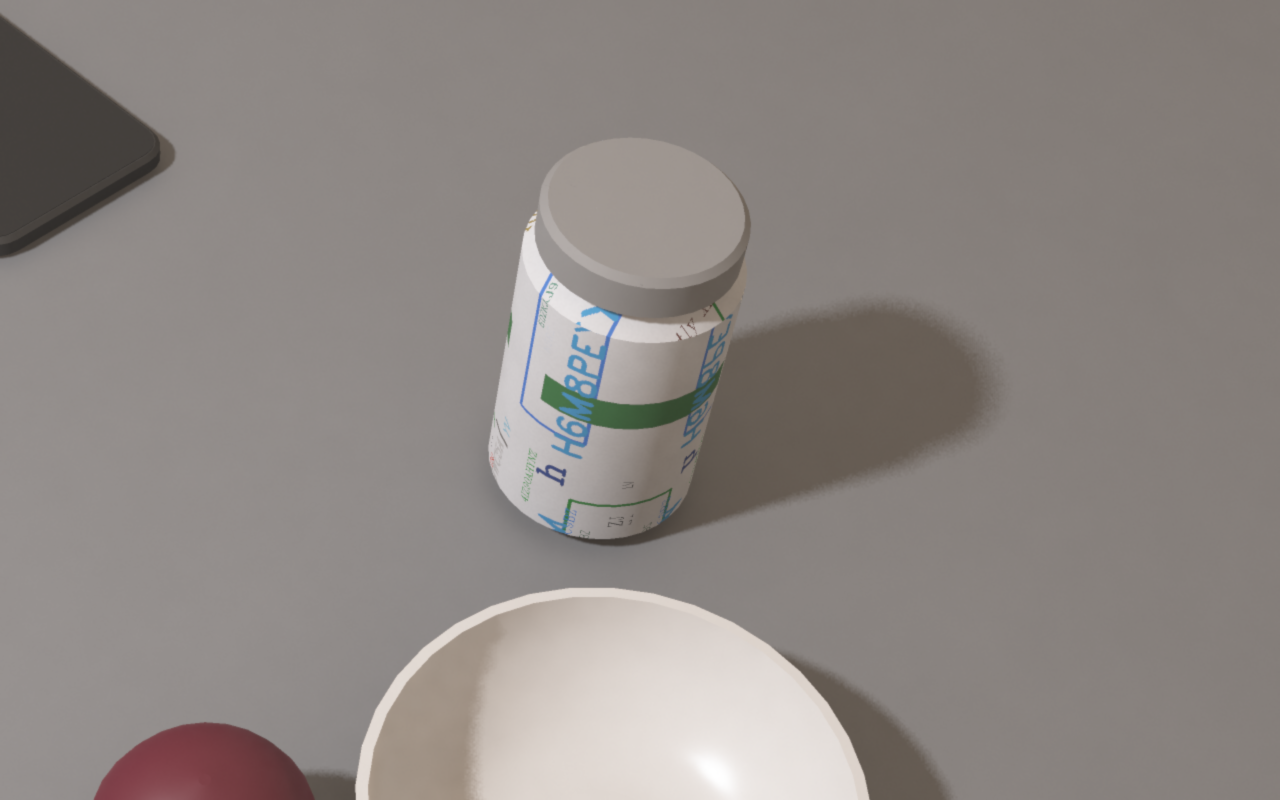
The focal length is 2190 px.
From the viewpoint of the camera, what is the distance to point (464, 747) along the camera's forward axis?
577 millimetres

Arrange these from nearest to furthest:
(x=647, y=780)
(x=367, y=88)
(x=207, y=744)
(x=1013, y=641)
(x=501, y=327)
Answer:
(x=207, y=744) < (x=647, y=780) < (x=1013, y=641) < (x=501, y=327) < (x=367, y=88)

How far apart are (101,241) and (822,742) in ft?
0.940

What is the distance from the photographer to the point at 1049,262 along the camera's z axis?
75.6 cm

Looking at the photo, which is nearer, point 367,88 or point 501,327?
point 501,327

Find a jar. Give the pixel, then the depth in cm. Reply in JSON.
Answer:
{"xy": [617, 336], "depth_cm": 57.4}

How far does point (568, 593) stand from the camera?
22.84 inches

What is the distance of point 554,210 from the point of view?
57.3cm

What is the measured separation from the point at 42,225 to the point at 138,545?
125 mm

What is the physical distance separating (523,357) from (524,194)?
0.147m

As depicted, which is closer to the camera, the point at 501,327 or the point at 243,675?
the point at 243,675

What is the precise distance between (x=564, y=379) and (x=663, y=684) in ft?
0.285

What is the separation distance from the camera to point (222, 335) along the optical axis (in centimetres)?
67.5

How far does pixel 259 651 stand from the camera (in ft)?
1.974

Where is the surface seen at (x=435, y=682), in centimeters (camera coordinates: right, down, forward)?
(-5.3, 7.3, 56.8)

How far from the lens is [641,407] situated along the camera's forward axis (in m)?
0.595

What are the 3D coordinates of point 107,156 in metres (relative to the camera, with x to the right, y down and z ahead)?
(-0.172, -0.079, 0.706)

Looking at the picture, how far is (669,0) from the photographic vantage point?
0.818m
